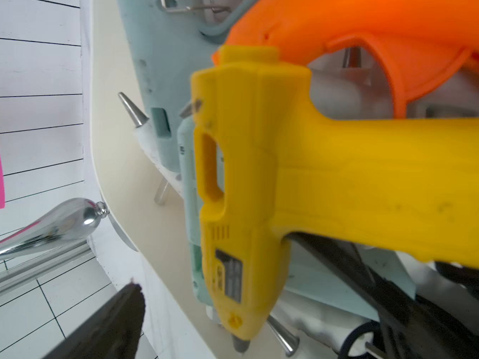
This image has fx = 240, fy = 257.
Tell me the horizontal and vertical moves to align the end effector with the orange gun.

Right: 4.5 cm; up: 9.2 cm.

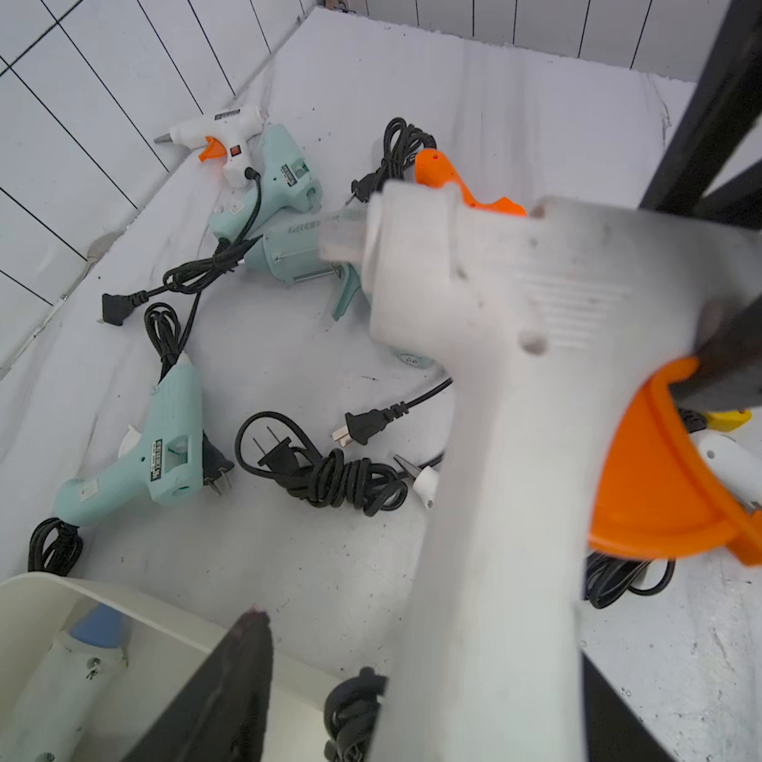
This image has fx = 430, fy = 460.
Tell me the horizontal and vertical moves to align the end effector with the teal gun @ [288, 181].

Left: 8.6 cm; up: 6.5 cm.

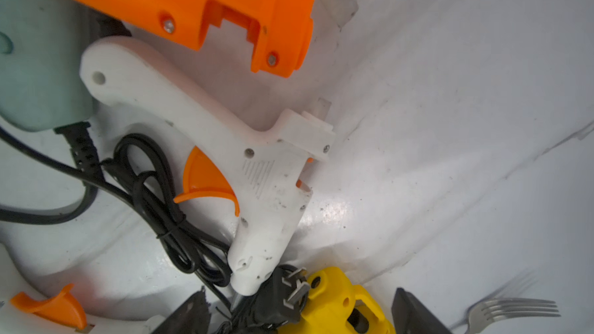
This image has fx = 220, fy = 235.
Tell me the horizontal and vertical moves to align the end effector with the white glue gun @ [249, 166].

Left: 2.7 cm; up: 4.5 cm.

